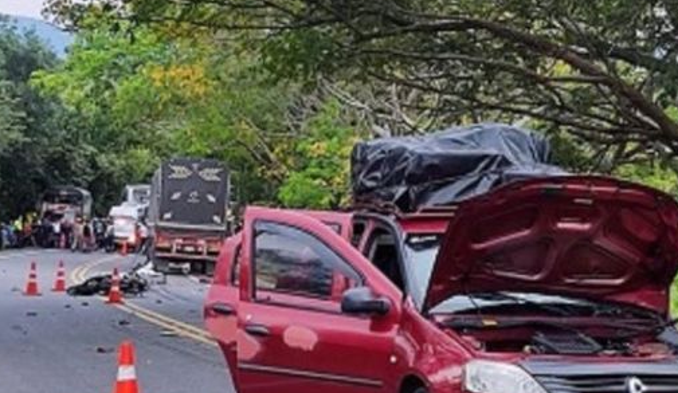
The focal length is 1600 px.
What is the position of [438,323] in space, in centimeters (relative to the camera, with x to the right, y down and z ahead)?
(58, 74, 929)

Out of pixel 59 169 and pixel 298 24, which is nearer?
pixel 298 24

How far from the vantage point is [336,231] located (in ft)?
35.2

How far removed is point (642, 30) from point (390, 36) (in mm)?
3541

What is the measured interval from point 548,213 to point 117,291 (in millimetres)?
22074

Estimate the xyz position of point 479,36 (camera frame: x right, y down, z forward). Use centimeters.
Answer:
(214, -243, 2446)

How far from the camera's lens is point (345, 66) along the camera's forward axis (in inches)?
954

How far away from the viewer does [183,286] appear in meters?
38.1

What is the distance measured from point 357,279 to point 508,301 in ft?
3.23

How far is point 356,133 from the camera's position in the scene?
39443 mm

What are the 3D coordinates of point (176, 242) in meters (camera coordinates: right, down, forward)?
(-4.53, 1.27, 44.49)

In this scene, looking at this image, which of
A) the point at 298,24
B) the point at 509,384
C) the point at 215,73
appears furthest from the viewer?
the point at 215,73

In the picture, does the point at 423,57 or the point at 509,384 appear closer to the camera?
the point at 509,384

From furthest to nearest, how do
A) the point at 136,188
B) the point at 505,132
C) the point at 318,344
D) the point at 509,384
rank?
the point at 136,188, the point at 505,132, the point at 318,344, the point at 509,384

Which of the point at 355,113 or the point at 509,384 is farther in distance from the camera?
the point at 355,113

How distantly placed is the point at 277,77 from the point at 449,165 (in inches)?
501

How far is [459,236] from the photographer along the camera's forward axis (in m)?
9.25

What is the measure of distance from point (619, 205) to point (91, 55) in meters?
41.6

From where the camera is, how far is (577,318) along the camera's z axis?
9546 millimetres

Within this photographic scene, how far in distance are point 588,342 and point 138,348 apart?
1256 centimetres

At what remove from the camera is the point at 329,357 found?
10.1 metres

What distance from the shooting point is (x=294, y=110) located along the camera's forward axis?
44.6 m

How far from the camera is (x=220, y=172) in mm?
44688
